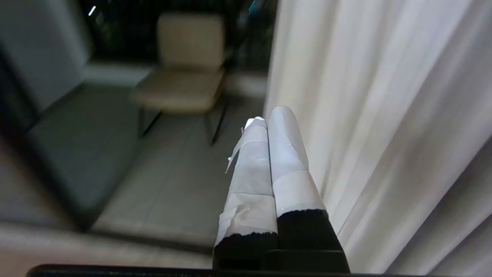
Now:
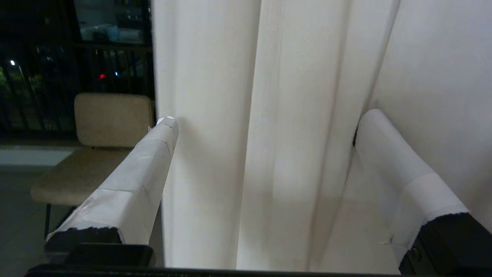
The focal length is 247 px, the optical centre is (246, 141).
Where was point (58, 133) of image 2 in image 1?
[143, 55]
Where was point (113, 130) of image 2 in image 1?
[190, 49]
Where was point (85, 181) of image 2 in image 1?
[170, 89]
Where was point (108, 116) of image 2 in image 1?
[186, 35]
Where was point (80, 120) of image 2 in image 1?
[163, 39]
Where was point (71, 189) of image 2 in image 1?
[160, 94]
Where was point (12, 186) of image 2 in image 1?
[112, 96]
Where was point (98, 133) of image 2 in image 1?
[177, 52]
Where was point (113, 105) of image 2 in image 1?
[190, 25]
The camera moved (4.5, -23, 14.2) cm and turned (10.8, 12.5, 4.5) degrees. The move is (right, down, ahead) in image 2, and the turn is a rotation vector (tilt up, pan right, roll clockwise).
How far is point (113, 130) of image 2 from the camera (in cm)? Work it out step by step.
In image 1: (190, 49)
Lens distortion: small
Without the rotation = (190, 49) rotated by (-10.8, -12.5, -4.5) degrees = (128, 101)
Parallax in y = 101 − 130 = -29 px
Pixels from centre = 101 − 141 = -40 px
Depth = (focal length × move down − pixels from centre × move ahead) ÷ parallax = (247 × (-23) − (-40) × 14.2) ÷ (-29) = (-5681 − (-568)) ÷ (-29) = -5113 ÷ (-29) = 176.3 cm
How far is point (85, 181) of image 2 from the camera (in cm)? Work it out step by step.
In image 1: (170, 89)
Lens distortion: small
Without the rotation = (170, 89) rotated by (-10.8, -12.5, -4.5) degrees = (106, 142)
Parallax in y = 142 − 181 = -39 px
Pixels from centre = 142 − 141 = 1 px
Depth = (focal length × move down − pixels from centre × move ahead) ÷ parallax = (247 × (-23) − 1 × 14.2) ÷ (-39) = (-5681 − 14.2) ÷ (-39) = -5695.2 ÷ (-39) = 146.0 cm
